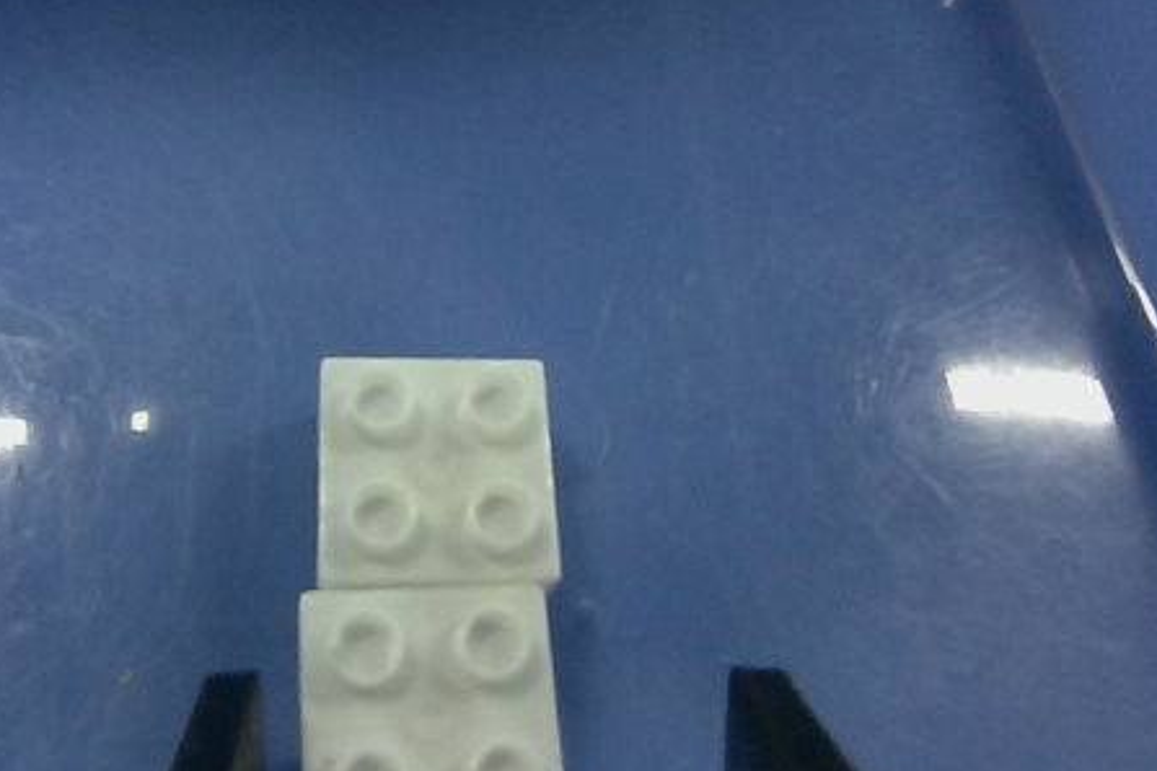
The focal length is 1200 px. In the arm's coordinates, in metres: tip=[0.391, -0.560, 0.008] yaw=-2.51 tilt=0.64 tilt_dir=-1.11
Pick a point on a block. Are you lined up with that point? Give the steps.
Block: at (430, 725)
Where the gripper would land if it went straight down: (492, 733)
Gap right in the picture: about -0.010 m
Gap up in the picture: about -0.002 m
Picture right, in the arm's axes = (cos(yaw), sin(yaw)) = (cos(-2.51), sin(-2.51)) = (-0.807, -0.590)
Picture up, in the arm's axes = (-sin(yaw), cos(yaw)) = (0.590, -0.807)
Move = gap right * picture right + gap up * picture up = -0.010 * (-0.807, -0.590) + (-0.002) * (0.590, -0.807) = (0.007, 0.008) m
Goal = tip + move = (0.391, -0.560) + (0.007, 0.008) = (0.398, -0.552) m
Distance to move = sqrt(0.007^2 + 0.008^2) = 0.011 m
Lined up (within 0.02 m)? 0.011 < 0.02, so yes
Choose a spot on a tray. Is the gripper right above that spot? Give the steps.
Tray: at (115, 55)
Where the gripper would land if it went straight down: (492, 733)
Gap right in the picture: about -0.061 m
Gap up in the picture: about 0.115 m
Picture right, in the arm's axes = (cos(yaw), sin(yaw)) = (cos(-2.51), sin(-2.51)) = (-0.807, -0.590)
Picture up, in the arm's axes = (-sin(yaw), cos(yaw)) = (0.590, -0.807)
Move = gap right * picture right + gap up * picture up = -0.061 * (-0.807, -0.590) + 0.115 * (0.590, -0.807) = (0.117, -0.057) m
Goal = tip + move = (0.391, -0.560) + (0.117, -0.057) = (0.508, -0.617) m
Distance to move = sqrt(0.117^2 + (-0.057)^2) = 0.130 m
Lined up (within 0.02 m)? 0.130 >= 0.02, so no
